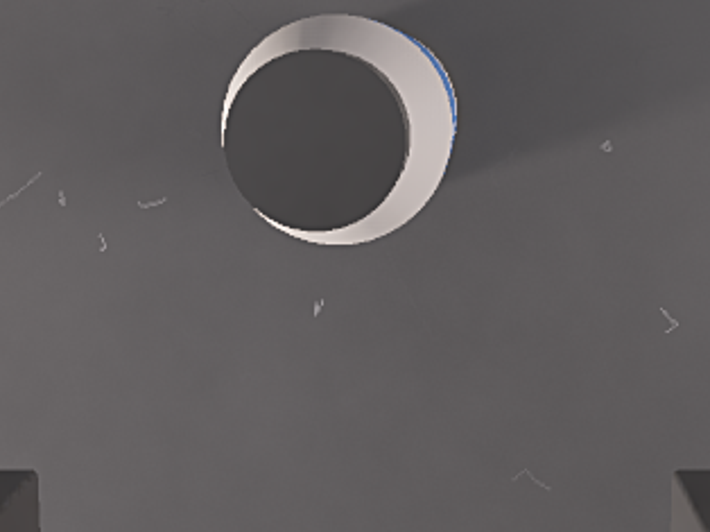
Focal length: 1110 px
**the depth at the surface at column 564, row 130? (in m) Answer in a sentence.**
The surface at column 564, row 130 sits 0.268 metres from the camera.

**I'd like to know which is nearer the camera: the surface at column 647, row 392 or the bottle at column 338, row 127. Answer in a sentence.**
In this photo, of the surface at column 647, row 392 and the bottle at column 338, row 127, the one closer to the camera is the bottle at column 338, row 127.

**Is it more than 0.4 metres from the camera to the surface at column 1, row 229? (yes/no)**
No.

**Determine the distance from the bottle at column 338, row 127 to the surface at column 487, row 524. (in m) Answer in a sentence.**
The bottle at column 338, row 127 and the surface at column 487, row 524 are 0.144 metres apart.

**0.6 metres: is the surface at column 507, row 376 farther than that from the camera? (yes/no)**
No.

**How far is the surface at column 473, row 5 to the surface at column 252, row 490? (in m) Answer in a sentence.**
From the surface at column 473, row 5 to the surface at column 252, row 490 it is 0.135 metres.

